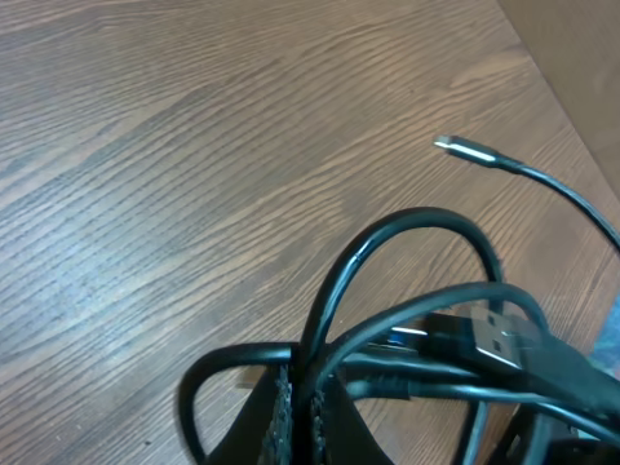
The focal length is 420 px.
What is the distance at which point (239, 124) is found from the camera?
407 mm

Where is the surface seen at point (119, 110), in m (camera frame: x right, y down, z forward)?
(-0.162, -0.103, 0.353)

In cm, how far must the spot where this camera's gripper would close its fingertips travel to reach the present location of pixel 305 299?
30.0

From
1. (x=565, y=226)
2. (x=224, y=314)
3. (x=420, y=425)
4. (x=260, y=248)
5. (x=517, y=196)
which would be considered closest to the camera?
(x=224, y=314)

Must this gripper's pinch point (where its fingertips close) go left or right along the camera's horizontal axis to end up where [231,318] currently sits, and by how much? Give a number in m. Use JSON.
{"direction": "left", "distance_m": 0.064}

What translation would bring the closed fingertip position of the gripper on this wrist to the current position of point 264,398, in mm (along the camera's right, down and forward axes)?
(-6, -5, -21)

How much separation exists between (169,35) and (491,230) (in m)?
0.444

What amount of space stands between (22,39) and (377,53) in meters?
0.384

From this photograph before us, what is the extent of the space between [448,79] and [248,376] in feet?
1.595

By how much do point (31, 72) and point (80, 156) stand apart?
0.077 meters

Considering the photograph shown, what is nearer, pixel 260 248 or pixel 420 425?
pixel 260 248

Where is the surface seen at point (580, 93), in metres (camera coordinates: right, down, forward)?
(0.458, -0.235, 0.708)

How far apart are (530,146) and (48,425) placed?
27.27 inches

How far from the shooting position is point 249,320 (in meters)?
0.361

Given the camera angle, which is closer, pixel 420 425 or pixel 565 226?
pixel 420 425

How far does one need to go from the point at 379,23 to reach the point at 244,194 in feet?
1.070

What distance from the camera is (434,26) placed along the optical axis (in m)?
0.613

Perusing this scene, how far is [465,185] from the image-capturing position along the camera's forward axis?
21.71 inches

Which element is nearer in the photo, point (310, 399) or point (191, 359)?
point (310, 399)

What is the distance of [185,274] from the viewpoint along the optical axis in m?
0.345

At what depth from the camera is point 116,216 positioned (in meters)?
0.330

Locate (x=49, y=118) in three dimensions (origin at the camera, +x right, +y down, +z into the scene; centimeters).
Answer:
(-20.4, -8.9, 32.4)

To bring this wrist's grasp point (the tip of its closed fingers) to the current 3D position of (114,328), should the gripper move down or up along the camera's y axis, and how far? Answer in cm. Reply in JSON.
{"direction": "down", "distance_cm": 3.8}

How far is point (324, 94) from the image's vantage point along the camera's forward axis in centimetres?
47.2

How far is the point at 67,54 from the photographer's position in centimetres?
34.4

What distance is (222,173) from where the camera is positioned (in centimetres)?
38.5

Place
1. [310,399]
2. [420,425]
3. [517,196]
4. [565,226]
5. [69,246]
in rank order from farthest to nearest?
[565,226]
[517,196]
[420,425]
[69,246]
[310,399]
